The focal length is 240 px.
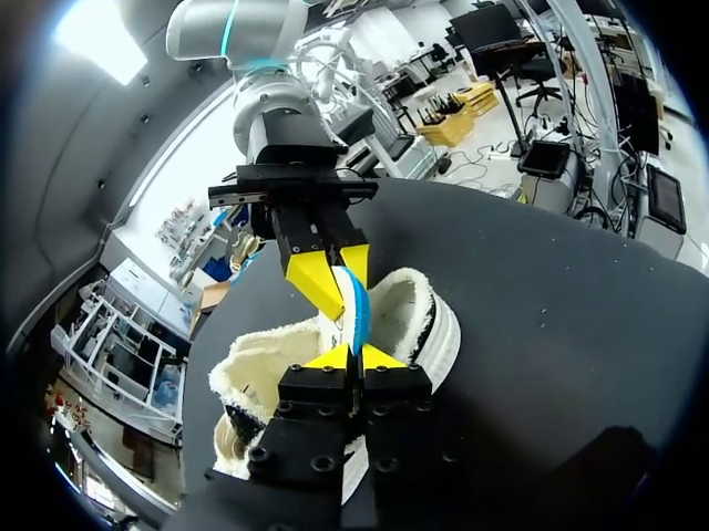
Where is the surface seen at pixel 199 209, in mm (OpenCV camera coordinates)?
(-3022, -963, 3716)

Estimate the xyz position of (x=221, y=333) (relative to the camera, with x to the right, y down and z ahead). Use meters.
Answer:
(-0.301, 0.165, 0.439)

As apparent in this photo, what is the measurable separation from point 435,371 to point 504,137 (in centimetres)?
205.4

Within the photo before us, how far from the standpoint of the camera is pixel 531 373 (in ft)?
0.327

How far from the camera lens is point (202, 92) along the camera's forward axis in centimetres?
267.2

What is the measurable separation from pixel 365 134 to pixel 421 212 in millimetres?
1149

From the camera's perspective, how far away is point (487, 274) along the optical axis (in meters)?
0.163

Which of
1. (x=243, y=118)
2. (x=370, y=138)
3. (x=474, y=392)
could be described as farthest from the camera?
(x=370, y=138)

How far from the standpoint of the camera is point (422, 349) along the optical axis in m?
0.120

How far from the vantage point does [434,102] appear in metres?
1.776

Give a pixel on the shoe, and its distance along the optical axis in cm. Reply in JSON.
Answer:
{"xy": [422, 320], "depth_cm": 12.6}

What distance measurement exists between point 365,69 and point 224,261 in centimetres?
358.8

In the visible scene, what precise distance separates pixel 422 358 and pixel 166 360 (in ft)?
11.814

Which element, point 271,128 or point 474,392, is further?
point 271,128

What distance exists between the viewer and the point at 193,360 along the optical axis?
0.477 meters

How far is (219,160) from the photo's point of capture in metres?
3.641

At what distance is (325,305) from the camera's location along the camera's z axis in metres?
0.123

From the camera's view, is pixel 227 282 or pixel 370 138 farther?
pixel 227 282

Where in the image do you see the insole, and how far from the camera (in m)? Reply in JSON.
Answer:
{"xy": [361, 311], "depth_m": 0.114}
